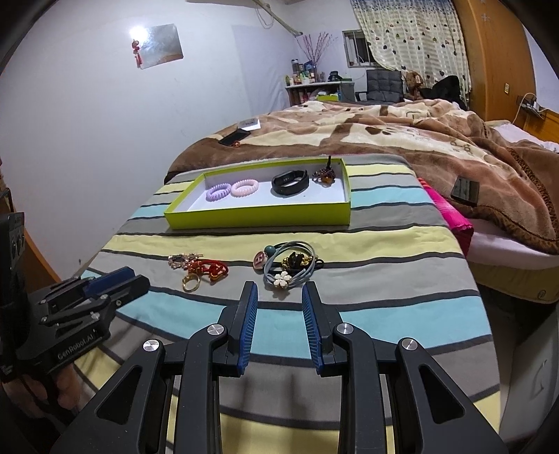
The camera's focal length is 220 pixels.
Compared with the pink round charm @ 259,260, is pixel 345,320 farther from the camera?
no
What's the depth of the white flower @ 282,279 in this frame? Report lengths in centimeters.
19.4 cm
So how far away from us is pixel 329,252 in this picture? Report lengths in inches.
8.8 in
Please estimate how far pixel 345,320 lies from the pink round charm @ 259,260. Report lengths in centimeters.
10.7 cm
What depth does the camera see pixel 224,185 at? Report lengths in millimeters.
400 mm
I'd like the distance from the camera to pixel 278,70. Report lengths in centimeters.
202.0 cm
